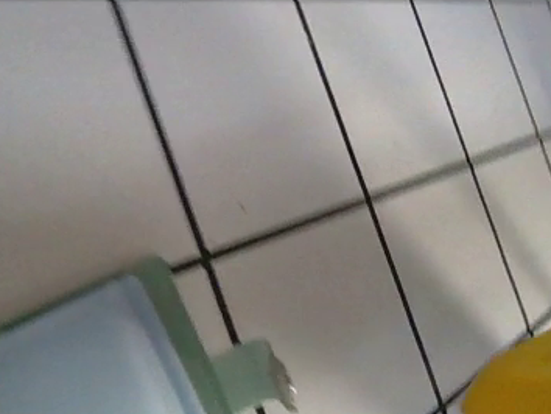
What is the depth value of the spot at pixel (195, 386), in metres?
about 0.183 metres
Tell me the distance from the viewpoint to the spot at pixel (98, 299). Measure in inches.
about 6.7 inches
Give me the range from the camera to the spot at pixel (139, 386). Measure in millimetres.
about 170 millimetres
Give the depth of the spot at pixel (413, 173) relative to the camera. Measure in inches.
about 12.4 inches
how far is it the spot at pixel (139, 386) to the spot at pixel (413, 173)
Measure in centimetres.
about 19.2 centimetres
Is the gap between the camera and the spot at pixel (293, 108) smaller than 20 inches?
yes
